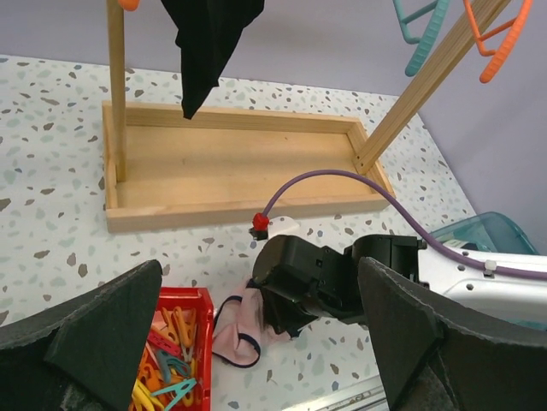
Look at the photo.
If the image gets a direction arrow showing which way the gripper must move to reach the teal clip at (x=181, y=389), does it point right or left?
Left
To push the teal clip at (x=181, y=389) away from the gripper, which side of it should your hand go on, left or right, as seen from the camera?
Right
